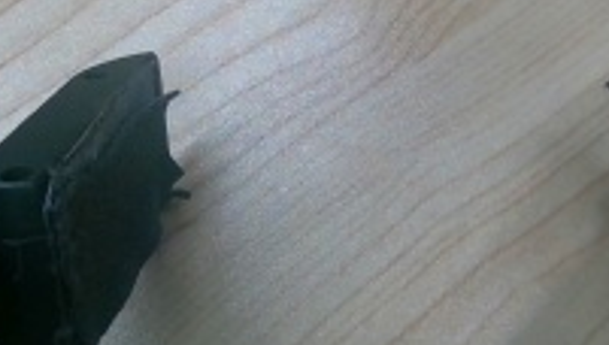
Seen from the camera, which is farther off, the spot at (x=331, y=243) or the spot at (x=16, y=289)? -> the spot at (x=331, y=243)
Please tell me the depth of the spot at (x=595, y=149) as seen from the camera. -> 0.104 m
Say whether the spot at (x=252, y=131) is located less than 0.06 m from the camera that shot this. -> no
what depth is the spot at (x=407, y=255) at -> 0.101 m
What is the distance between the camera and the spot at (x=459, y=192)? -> 0.103 m
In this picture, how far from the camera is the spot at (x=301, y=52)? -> 0.114 m
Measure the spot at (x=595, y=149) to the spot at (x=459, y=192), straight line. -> 0.024 m
